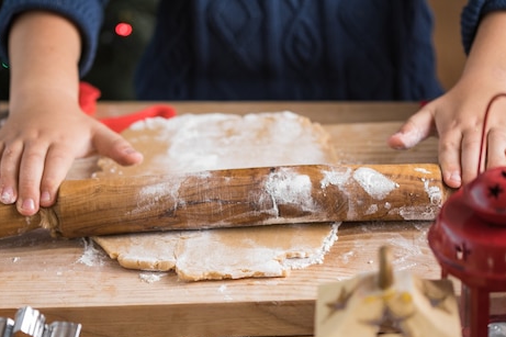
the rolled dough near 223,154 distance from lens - 120 cm
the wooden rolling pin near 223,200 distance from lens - 107 cm
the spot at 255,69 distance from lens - 145 cm
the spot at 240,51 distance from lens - 144 cm
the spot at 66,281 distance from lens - 104 cm
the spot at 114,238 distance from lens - 108 cm
